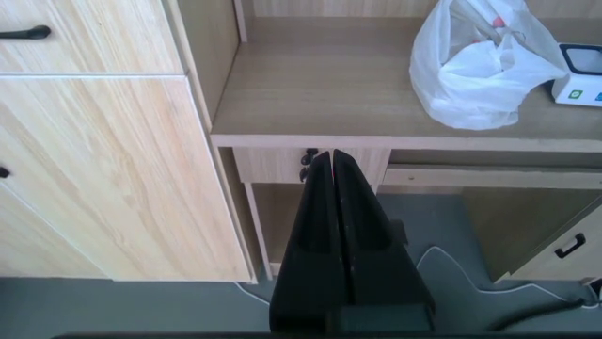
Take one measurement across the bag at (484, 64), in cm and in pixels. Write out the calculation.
Actual size ≈ 23.5 cm
Edge pixels: (410, 64), (564, 64)
Apparent size = 564 − 410 = 154 px
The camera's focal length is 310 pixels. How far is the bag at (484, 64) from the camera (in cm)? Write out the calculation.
Depth = focal length × actual size / apparent size = 310 × 23.5 / 154 = 47.3 cm
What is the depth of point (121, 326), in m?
0.91
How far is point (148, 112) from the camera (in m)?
0.45
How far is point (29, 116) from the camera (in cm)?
46.0
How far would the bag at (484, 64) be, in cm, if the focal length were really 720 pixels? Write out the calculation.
Depth = focal length × actual size / apparent size = 720 × 23.5 / 154 = 109.9 cm
